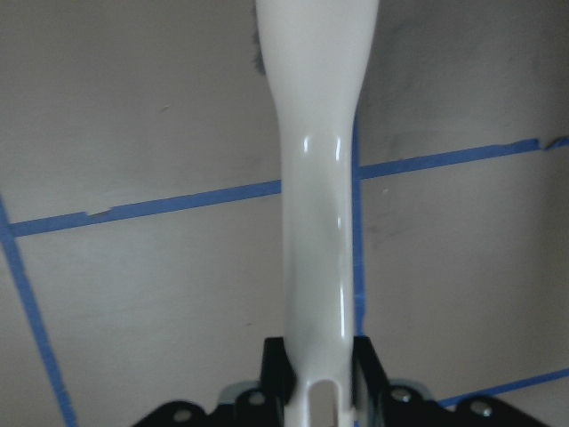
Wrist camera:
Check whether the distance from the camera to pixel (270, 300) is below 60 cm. yes
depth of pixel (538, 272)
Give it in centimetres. 36.7 cm
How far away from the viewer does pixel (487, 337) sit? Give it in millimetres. 381 mm
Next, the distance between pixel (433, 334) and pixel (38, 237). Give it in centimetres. 32.6 cm
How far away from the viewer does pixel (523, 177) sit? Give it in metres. 0.334 m
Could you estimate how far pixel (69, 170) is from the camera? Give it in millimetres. 271 mm
